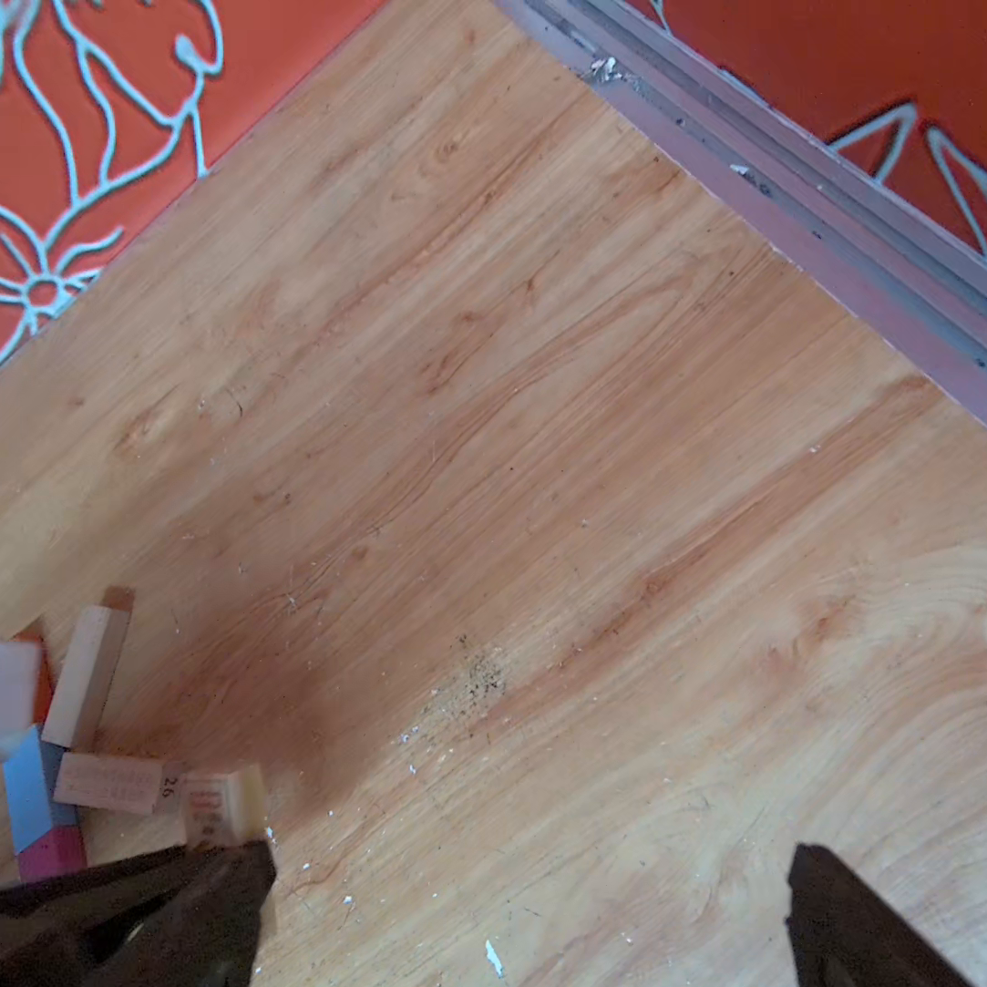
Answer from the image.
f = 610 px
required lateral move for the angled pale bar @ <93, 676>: Left
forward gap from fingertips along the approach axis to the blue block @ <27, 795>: 18.5 cm
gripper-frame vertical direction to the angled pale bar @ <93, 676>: Down
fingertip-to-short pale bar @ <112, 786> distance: 33.7 cm
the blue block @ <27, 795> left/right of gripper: Left
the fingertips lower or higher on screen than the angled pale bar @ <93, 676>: Lower
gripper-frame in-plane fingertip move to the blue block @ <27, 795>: Left 28.7 cm, down 19.3 cm
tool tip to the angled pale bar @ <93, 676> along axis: 22.3 cm
